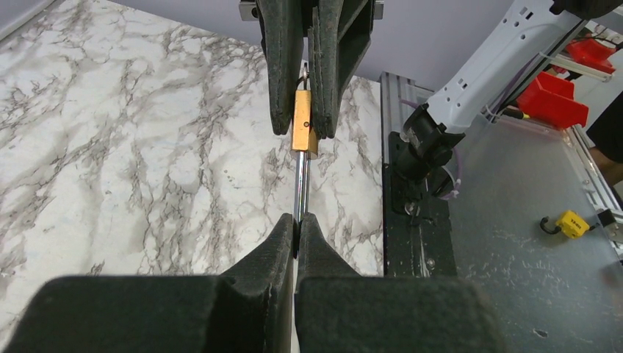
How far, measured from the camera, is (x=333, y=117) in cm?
12.6

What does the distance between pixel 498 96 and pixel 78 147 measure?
883 mm

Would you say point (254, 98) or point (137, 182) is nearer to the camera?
point (137, 182)

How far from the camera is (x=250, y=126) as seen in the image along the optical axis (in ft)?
1.92

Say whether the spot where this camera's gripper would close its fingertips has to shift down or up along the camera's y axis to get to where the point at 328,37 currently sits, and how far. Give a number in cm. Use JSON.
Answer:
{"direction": "up", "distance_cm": 7.1}

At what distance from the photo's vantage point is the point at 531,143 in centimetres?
79.5

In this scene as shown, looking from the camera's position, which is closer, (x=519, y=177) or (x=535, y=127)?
(x=519, y=177)

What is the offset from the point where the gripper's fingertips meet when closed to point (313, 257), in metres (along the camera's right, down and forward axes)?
(0.007, 0.003, -0.058)

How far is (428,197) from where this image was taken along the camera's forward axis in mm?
592

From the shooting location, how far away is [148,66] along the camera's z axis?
1.994 ft

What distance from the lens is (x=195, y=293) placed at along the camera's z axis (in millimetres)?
33

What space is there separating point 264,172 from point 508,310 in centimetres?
45.2

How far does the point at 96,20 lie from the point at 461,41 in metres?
0.78

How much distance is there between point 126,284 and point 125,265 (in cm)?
43.3

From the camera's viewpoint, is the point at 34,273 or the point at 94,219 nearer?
the point at 34,273

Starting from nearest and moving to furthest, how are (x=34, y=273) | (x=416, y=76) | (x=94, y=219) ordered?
(x=34, y=273) < (x=94, y=219) < (x=416, y=76)

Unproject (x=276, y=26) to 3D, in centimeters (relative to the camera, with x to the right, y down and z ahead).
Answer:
(-1.4, -5.9, 12.1)

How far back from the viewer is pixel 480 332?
31 millimetres

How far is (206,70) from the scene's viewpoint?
0.64 m

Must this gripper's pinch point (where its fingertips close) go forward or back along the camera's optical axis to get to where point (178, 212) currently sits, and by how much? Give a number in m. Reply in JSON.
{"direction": "forward", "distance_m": 0.306}

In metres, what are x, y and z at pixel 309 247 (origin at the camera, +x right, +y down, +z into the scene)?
(-0.002, 0.021, 0.100)

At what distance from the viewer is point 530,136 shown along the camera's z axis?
0.81 m

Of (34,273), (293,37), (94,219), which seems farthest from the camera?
(94,219)

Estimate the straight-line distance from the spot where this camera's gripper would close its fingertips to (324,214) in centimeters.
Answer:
37.2

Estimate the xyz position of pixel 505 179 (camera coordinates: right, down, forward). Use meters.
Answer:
(0.413, -0.001, 0.685)

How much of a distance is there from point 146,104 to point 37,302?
1.972 ft

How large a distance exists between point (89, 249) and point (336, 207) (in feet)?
1.15
